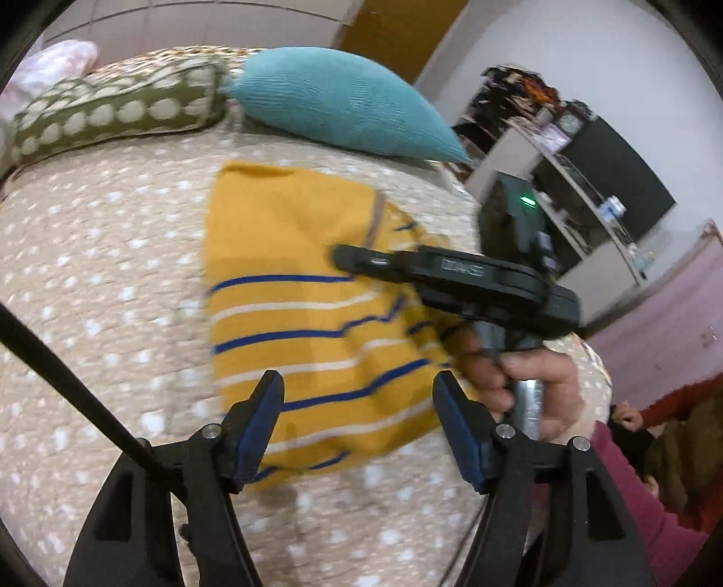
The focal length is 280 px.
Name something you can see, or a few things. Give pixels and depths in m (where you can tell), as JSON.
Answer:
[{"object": "spotted beige bedspread", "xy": [103, 279]}, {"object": "green dotted bolster", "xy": [117, 112]}, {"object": "yellow striped sweater", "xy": [298, 316], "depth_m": 0.197}, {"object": "teal cushion", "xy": [343, 107], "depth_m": 0.334}]

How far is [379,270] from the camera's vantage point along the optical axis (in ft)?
0.662

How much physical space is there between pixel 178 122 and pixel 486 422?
1.508ft

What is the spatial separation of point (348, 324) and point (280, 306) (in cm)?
5.2

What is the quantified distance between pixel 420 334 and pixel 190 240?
0.230m

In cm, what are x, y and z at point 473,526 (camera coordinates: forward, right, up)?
(18.2, 10.8, -21.2)

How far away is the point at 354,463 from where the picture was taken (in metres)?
0.180

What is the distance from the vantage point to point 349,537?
5.90 inches

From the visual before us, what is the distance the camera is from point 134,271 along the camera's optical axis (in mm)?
190

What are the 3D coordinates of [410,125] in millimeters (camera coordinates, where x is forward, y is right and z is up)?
(386, 84, 294)

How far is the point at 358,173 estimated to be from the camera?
371 millimetres

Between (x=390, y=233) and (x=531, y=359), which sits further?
(x=390, y=233)

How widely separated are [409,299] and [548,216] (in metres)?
1.499

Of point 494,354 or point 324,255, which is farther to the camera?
point 324,255

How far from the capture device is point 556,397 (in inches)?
6.14

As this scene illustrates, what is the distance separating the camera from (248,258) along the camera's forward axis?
0.204 metres

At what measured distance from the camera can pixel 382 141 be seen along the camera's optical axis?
15.66 inches

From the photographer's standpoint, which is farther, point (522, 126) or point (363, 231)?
point (522, 126)
